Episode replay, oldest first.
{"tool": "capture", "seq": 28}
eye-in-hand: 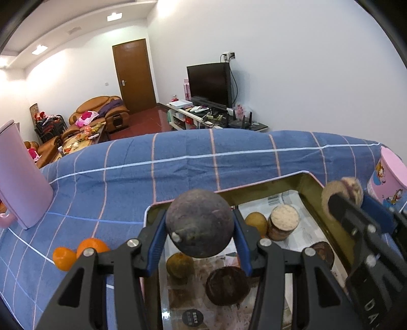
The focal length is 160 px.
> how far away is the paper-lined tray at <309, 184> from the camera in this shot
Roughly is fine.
16 cm.
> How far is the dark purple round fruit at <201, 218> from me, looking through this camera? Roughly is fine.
9 cm.
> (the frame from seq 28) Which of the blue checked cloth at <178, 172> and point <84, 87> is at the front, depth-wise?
The blue checked cloth at <178, 172>.
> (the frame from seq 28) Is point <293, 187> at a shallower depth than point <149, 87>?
Yes.
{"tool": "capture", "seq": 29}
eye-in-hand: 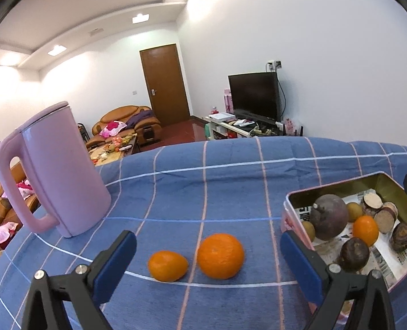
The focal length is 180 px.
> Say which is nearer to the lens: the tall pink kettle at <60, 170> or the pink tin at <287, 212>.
The pink tin.
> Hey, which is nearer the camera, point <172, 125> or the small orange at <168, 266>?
The small orange at <168, 266>.
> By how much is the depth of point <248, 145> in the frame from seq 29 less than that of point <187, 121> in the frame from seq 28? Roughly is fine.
158 cm.
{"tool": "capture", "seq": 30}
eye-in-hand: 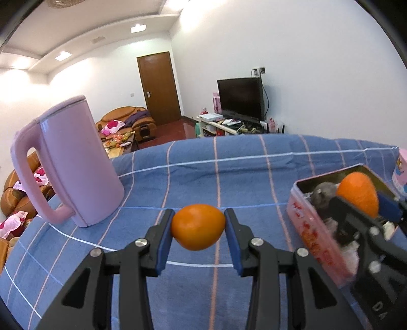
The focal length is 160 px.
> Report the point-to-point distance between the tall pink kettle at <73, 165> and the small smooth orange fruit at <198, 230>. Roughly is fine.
22 cm.
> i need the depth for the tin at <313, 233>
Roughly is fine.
13 cm.
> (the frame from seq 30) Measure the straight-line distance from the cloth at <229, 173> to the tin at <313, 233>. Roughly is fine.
17 cm.
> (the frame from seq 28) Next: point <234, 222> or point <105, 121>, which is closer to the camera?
Point <234, 222>.
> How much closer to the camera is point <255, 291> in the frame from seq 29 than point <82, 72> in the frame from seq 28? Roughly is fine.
227 cm.
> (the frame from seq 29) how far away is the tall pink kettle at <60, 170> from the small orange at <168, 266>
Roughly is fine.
22 cm.
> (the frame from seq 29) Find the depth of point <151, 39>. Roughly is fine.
330 cm.
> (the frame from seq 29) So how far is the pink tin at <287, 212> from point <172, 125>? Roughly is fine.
428 cm.
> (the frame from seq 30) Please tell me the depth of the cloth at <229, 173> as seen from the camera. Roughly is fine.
26 cm.
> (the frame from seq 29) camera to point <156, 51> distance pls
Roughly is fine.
348 cm.
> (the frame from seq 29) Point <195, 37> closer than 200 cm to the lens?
No.
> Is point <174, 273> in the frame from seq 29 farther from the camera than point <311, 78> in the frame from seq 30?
No.
